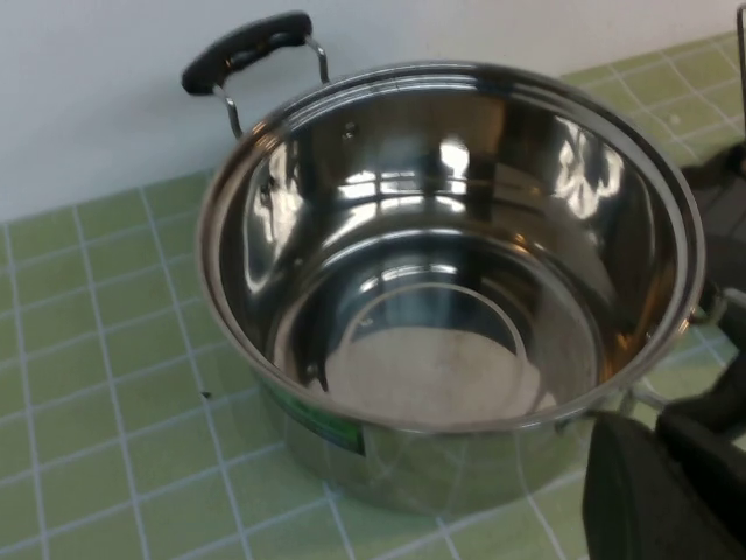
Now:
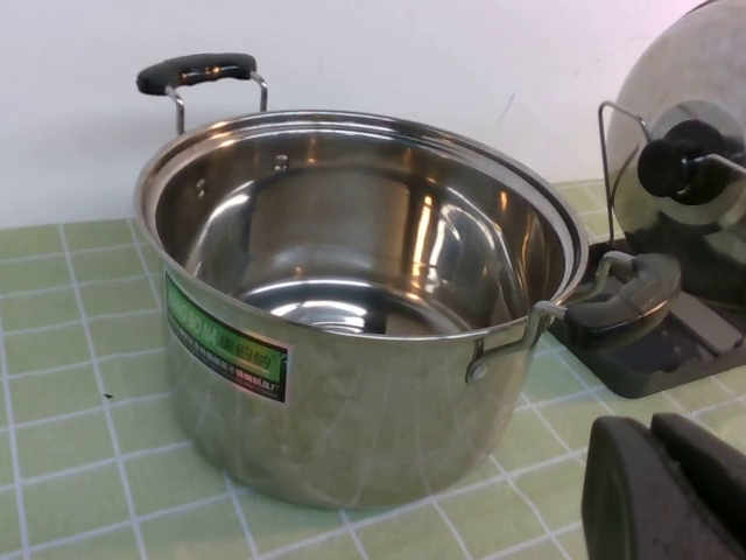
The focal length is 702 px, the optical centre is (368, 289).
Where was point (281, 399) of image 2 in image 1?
[362, 453]
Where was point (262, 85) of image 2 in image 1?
[319, 51]
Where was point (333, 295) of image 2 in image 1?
[417, 248]
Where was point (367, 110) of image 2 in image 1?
[445, 16]
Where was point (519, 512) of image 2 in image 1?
hidden
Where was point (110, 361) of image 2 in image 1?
[205, 353]
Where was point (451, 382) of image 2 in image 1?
[536, 441]
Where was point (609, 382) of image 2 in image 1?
[727, 335]
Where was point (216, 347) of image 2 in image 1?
[292, 405]
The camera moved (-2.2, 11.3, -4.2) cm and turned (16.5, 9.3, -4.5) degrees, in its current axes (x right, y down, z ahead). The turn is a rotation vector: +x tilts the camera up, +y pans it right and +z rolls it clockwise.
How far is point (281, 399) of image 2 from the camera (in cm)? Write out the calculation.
Match in image 1: (362, 453)
Lens distortion: small
Without the rotation = (362, 453) rotated by (-16.5, -9.3, 4.5) degrees = (215, 688)
Shift in y = 688 - 399 = 289 px
Pixels from centre = 688 - 289 = 399 px
Depth = (focal length * move down - pixels from centre * move ahead) / shift = (702 * 11.3 - 399 * (-4.2)) / 289 = (7932.6 - (-1675.8)) / 289 = 9608.4 / 289 = 33.2 cm
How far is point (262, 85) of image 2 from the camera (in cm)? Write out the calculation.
Match in image 1: (319, 51)
Lens distortion: small
Without the rotation = (319, 51) rotated by (-16.5, -9.3, 4.5) degrees = (218, 252)
Shift in y = 252 - 85 = 167 px
Pixels from centre = 252 - 289 = -37 px
Depth = (focal length * move down - pixels from centre * move ahead) / shift = (702 * 11.3 - (-37) * (-4.2)) / 167 = (7932.6 - 155.4) / 167 = 7777.2 / 167 = 46.6 cm
